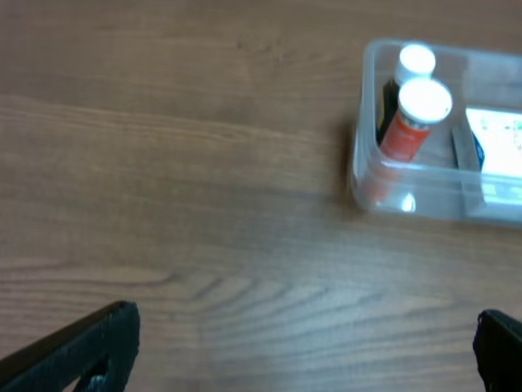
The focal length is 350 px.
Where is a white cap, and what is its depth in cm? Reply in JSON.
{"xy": [424, 93], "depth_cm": 22.7}
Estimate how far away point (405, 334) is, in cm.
29.6
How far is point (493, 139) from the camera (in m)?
0.346
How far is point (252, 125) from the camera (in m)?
0.374
